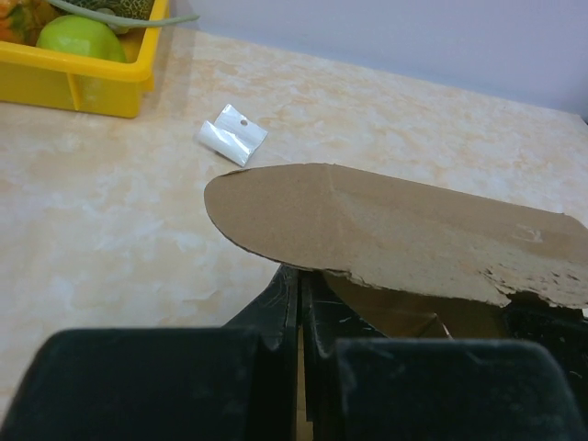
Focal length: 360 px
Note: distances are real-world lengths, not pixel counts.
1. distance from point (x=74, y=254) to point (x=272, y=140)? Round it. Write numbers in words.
nine inches
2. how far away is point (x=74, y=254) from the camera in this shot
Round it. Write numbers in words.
ten inches
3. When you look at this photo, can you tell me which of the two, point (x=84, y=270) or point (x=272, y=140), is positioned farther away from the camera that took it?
point (x=272, y=140)
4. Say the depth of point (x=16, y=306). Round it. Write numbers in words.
nine inches
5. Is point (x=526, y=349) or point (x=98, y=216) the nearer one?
point (x=526, y=349)
